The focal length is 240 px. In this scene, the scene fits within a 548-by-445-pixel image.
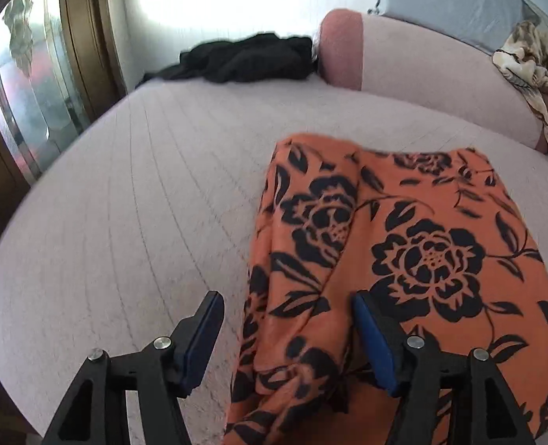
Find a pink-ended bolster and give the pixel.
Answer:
[342,49]

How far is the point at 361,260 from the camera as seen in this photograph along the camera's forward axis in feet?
0.397

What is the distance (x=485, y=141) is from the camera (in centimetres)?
34.0

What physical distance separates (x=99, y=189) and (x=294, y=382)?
30.6cm

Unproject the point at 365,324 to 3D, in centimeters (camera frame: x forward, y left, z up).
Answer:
(8.7, -3.7, -4.1)

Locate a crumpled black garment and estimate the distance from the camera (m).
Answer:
[247, 58], 0.408 m

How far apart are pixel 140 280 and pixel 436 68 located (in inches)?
26.93

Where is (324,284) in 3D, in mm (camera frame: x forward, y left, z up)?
(107, -23, -28)

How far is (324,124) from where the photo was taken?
1.075 ft

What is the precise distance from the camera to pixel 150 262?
17.3 centimetres

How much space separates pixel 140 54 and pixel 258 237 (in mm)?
1129

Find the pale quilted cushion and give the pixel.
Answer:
(129, 218)

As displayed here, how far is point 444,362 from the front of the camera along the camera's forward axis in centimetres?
5.9

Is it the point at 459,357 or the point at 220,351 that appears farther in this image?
the point at 220,351

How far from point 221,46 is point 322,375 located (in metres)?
0.603

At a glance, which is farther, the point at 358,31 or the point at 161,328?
the point at 358,31

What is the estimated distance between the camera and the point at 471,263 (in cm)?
11.0

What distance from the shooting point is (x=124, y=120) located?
0.393 metres

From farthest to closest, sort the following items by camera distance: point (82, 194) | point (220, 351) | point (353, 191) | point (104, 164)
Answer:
point (104, 164) > point (82, 194) > point (353, 191) > point (220, 351)

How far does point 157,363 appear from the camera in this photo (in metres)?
0.061
